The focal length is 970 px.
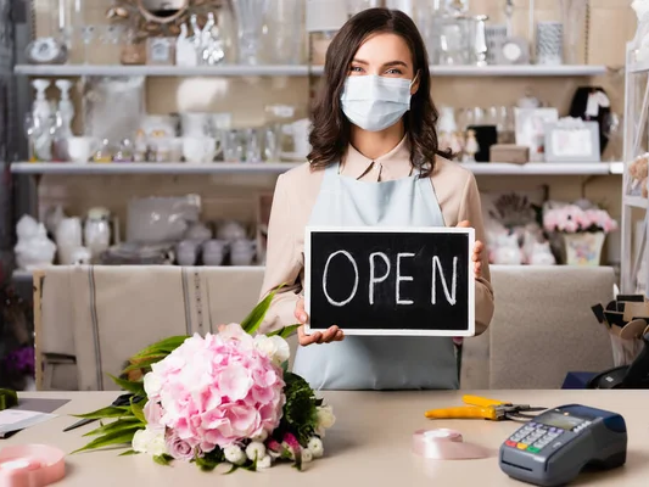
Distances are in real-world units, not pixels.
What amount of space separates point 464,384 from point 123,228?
222 cm

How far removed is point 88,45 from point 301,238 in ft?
9.03

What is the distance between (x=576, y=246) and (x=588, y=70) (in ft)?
2.57

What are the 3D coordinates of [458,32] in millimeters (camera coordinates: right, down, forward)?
(599, -945, 4320)

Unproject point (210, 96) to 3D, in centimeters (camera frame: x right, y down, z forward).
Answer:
(-54, -69, 452)

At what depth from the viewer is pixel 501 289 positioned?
2.85 m

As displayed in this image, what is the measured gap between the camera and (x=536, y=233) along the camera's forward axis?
4347 mm

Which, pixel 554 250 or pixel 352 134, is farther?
pixel 554 250

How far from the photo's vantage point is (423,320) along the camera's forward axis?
1715 mm

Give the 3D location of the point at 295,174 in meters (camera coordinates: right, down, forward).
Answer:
(-0.06, -0.15, 2.07)

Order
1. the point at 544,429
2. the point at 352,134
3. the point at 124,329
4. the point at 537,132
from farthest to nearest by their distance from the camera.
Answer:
the point at 537,132 > the point at 124,329 > the point at 352,134 > the point at 544,429

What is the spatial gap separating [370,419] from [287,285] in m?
0.43

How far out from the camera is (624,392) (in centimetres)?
188

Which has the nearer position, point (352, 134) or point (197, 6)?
point (352, 134)

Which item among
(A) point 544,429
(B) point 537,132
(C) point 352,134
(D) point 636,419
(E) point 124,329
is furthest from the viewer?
(B) point 537,132

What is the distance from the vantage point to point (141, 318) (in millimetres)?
2785

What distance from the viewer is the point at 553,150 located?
4261 millimetres

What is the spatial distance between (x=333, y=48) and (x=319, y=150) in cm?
22

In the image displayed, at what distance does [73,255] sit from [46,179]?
1.44 ft

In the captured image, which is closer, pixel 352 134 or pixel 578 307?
pixel 352 134

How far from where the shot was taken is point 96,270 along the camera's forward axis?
9.13 feet

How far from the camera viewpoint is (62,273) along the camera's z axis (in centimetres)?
280

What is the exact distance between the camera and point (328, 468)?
1.43 metres
